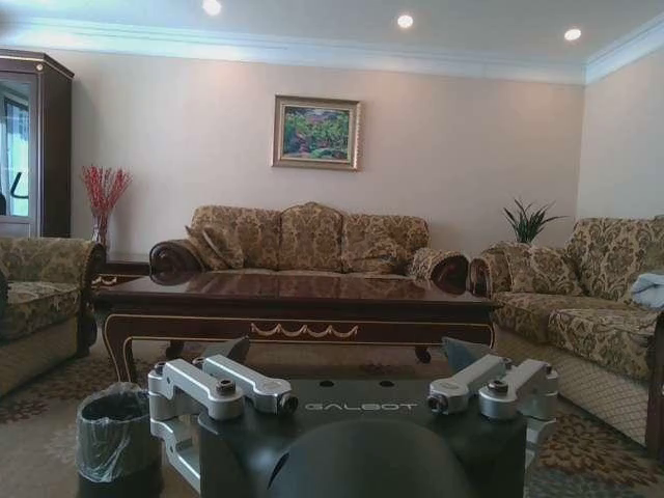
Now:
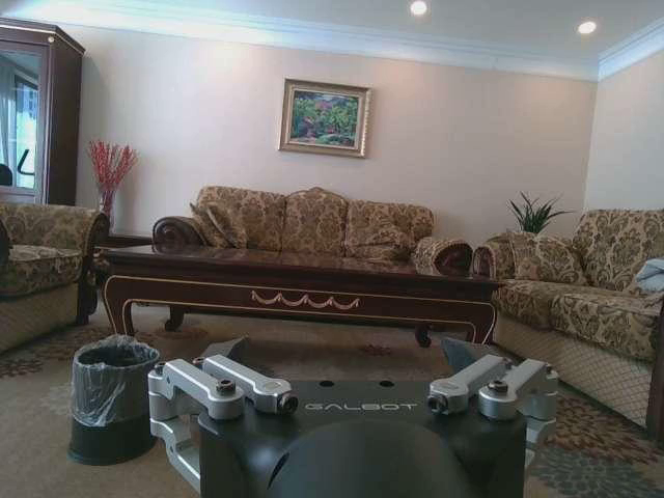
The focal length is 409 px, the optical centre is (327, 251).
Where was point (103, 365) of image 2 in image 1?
[107, 420]
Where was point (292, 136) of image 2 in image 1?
[284, 152]
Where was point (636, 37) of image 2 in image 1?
[621, 43]
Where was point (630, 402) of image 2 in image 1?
[629, 420]
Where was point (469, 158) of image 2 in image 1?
[461, 166]
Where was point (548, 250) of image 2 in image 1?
[543, 261]
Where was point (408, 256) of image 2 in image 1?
[404, 268]
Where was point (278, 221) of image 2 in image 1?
[274, 238]
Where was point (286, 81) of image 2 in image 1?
[277, 97]
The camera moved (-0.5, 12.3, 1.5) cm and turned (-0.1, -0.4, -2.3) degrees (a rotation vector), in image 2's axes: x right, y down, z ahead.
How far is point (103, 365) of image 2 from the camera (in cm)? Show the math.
In image 1: (107, 420)
Lens distortion: small
With the camera's turn undone = (107, 420) rotated by (0.1, 0.4, 2.3) degrees = (104, 410)
Disparity in y = 410 − 365 = 45 px
Pixels from centre = 410 − 251 = 159 px
Depth = (focal length × move down − pixels from centre × move ahead) / disparity = (409 × 12.3 − 159 × 1.5) / 45 = (5030.7 − 238.5) / 45 = 4792.2 / 45 = 106.5 cm
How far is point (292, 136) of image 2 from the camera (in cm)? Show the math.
In image 1: (284, 152)
Lens distortion: small
With the camera's turn undone = (284, 152) rotated by (0.1, 0.4, 2.3) degrees = (291, 150)
Disparity in y = 150 − 136 = 14 px
Pixels from centre = 150 − 251 = -101 px
Depth = (focal length × move down − pixels from centre × move ahead) / disparity = (409 × 12.3 − (-101) × 1.5) / 14 = (5030.7 − (-151.5)) / 14 = 5182.2 / 14 = 370.2 cm
